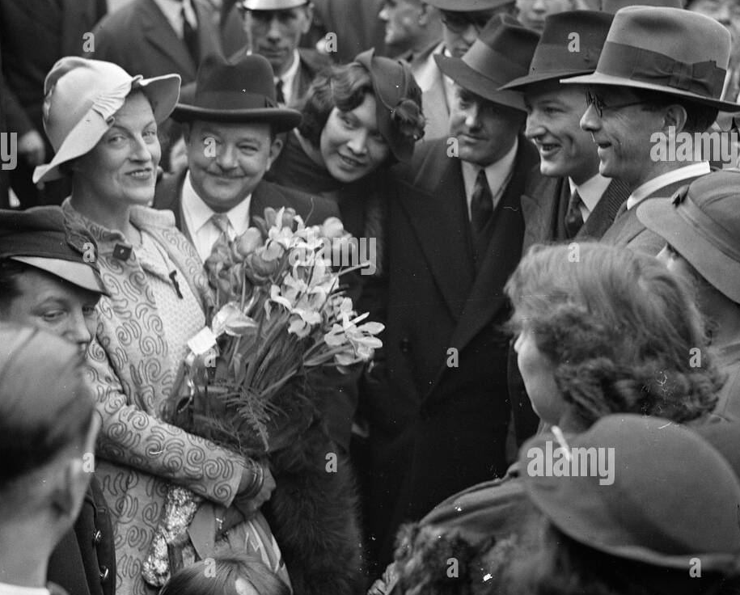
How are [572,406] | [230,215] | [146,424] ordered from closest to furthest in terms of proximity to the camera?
[572,406], [146,424], [230,215]

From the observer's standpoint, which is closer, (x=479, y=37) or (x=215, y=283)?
(x=215, y=283)

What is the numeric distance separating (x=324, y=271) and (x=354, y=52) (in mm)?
2341

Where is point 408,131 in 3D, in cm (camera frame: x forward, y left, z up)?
(397, -11, 49)

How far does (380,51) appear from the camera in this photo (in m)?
5.40

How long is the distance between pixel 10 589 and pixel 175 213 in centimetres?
178

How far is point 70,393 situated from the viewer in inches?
83.5

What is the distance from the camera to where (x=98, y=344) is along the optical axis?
123 inches

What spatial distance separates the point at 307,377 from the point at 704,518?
4.54 feet

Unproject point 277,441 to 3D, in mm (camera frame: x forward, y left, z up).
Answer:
(3292, 224, -351)

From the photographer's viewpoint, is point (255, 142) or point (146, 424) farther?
point (255, 142)

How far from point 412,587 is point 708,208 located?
1134 mm

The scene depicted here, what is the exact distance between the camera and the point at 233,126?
3799 mm

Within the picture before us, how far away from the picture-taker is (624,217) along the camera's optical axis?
11.3ft

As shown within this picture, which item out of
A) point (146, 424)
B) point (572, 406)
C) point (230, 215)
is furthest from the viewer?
point (230, 215)

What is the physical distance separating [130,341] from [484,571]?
118 cm

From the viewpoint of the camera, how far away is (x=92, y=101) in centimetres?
334

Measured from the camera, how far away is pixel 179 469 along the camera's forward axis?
10.3 ft

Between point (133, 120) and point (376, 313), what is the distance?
0.91 metres

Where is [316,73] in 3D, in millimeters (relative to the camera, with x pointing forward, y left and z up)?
(4950, 195, 820)

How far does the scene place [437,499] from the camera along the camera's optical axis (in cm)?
357

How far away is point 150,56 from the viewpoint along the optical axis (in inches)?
201
